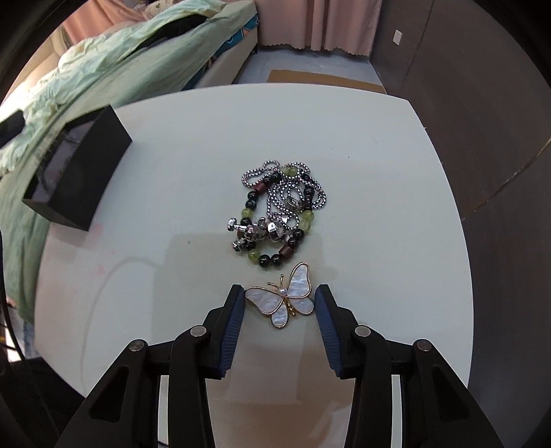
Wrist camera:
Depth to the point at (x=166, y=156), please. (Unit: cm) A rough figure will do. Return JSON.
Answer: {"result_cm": 18}
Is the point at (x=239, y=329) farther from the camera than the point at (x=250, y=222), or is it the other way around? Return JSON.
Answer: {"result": "point at (x=250, y=222)"}
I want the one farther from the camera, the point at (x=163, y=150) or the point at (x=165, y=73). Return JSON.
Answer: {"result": "point at (x=165, y=73)"}
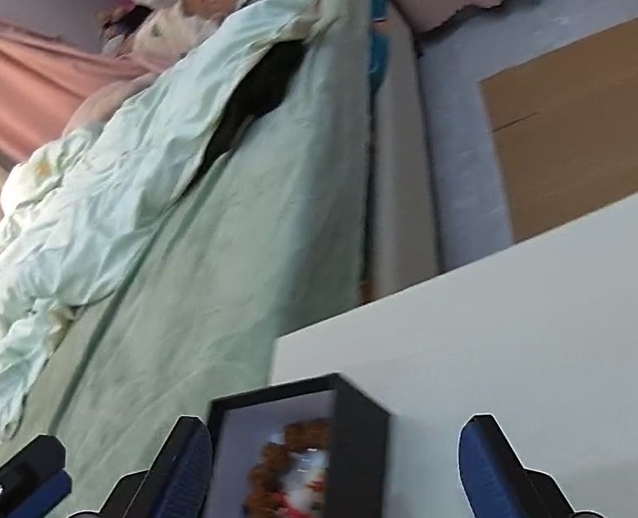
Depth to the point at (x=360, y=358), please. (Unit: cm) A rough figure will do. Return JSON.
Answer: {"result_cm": 34}
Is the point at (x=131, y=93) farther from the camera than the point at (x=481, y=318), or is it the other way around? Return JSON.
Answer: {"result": "point at (x=131, y=93)"}
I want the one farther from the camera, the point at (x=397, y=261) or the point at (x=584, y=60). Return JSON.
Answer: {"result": "point at (x=584, y=60)"}
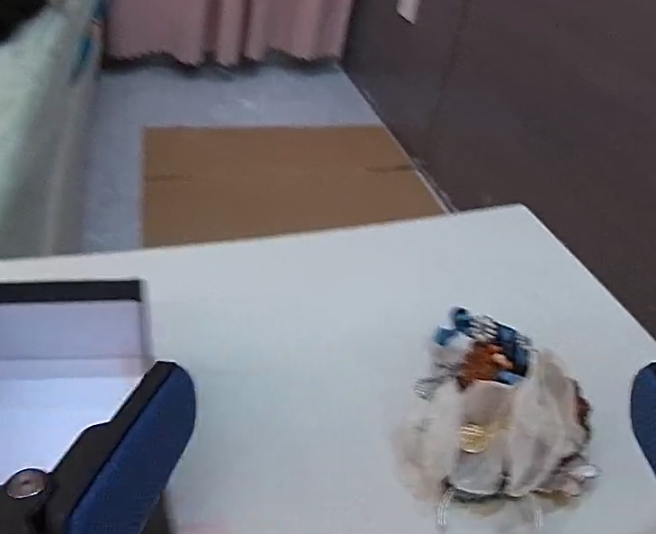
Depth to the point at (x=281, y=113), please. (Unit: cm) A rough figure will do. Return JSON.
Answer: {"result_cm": 153}
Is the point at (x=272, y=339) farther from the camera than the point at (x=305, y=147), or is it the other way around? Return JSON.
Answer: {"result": "point at (x=305, y=147)"}
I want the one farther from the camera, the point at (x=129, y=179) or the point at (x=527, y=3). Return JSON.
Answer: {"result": "point at (x=129, y=179)"}
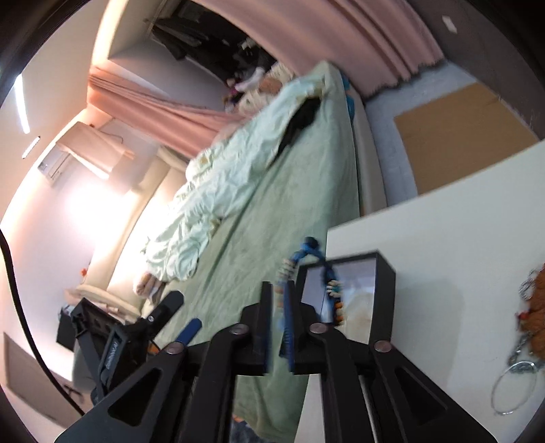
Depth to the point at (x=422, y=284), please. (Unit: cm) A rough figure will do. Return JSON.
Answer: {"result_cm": 18}
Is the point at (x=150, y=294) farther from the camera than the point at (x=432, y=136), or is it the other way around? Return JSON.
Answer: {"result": "point at (x=150, y=294)"}
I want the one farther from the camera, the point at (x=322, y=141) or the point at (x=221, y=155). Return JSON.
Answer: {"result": "point at (x=221, y=155)"}
